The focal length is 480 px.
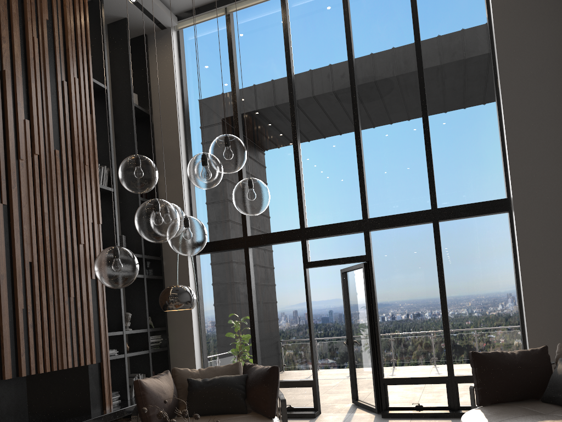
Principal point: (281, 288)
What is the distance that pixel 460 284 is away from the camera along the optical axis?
590cm

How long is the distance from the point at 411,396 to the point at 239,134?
4284 millimetres

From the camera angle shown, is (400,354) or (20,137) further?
(400,354)

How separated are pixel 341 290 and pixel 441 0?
1861cm

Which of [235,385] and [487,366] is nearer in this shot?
[487,366]

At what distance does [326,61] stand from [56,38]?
3357 mm

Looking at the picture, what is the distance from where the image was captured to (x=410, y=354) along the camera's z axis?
609 cm

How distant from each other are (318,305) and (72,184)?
64.9 feet

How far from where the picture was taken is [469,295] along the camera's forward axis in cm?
586

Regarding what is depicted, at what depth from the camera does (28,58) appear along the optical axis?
4.90 meters

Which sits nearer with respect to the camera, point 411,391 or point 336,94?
point 411,391

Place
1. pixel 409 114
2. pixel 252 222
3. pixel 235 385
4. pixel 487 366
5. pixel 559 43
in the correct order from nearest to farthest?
pixel 487 366, pixel 235 385, pixel 559 43, pixel 409 114, pixel 252 222

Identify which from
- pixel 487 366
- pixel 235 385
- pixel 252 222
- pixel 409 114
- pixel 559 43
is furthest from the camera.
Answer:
pixel 252 222

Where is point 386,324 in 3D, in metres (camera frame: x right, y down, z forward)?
(1.36, 0.45, 6.20)

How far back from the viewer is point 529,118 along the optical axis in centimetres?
542

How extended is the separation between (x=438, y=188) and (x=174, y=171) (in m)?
3.71

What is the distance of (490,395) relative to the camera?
4.38 meters

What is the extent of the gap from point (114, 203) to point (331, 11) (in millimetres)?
3908

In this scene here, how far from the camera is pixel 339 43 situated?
21.3 ft

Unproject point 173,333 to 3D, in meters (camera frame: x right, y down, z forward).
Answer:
(-1.56, 0.65, 7.01)

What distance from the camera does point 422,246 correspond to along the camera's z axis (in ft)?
19.9

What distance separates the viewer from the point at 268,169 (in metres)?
6.82

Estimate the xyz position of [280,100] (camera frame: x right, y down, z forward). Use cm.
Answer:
(-1, -266, 678)
